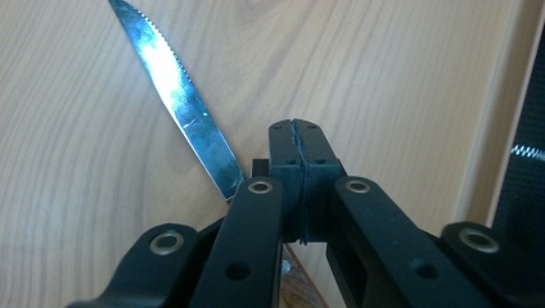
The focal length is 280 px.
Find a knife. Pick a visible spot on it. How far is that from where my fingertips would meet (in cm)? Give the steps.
Where the fingertips would meet: at (284, 142), depth ≈ 10.8 cm
Knife: at (180, 98), depth ≈ 12.8 cm
Ahead = object depth − fingertip depth = 12.8 − 10.8 = 2.0 cm
Right of the fingertips ≈ -4.7 cm
Down from the fingertips ≈ -2.1 cm
Straight-line distance = √(ahead² + right² + down²) = √(2.0² + (-4.7)² + (-2.1)²) = 5.5 cm
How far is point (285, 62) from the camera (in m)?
0.137
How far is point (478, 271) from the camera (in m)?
0.051
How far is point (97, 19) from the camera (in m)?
0.127
